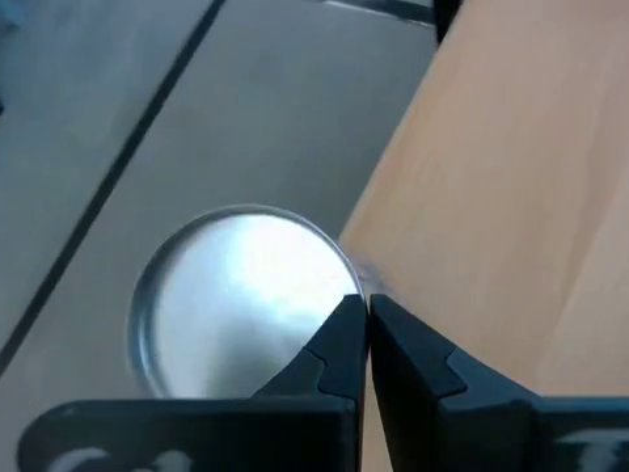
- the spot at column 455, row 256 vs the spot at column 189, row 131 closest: The spot at column 455, row 256
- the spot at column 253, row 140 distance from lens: 4.1 ft
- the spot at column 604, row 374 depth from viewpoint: 0.5 ft
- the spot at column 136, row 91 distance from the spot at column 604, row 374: 5.5 ft
